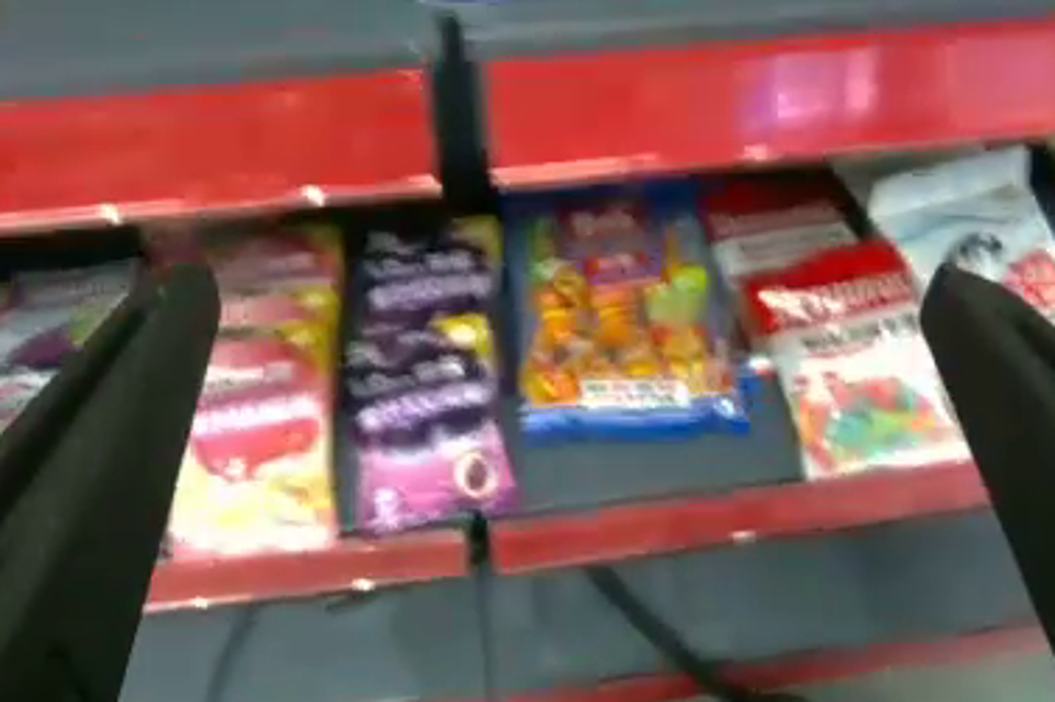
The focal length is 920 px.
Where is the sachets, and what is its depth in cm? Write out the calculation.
Location: (426, 376)
Endpoints: (340, 374), (499, 364)
Size in pixels = √((499 − 340)² + (374 − 364)²) = 159 px
Real size ≈ 11.5 cm
Depth = focal length × real size ÷ size in pixels = 920 × 11.5 ÷ 159 = 66.5 cm
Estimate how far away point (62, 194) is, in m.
0.29
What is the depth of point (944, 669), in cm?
105.5
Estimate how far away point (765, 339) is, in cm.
66.6
